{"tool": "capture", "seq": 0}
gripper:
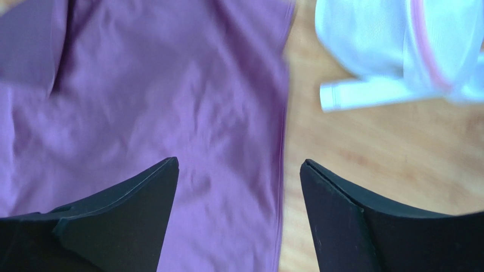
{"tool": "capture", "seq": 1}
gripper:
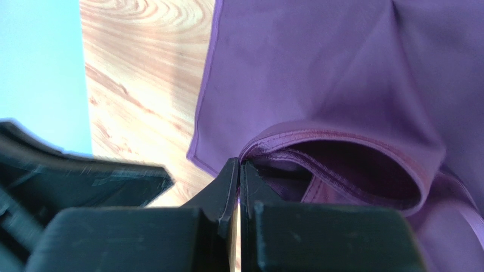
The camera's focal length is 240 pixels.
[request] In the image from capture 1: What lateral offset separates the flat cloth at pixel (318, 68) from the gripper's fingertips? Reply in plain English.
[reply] Best guess: 5.8 centimeters to the right.
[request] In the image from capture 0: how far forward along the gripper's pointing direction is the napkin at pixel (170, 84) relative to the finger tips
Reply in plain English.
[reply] 17.0 centimeters.
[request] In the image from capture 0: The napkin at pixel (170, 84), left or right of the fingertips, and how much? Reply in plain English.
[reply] 8.9 centimeters to the left, roughly.
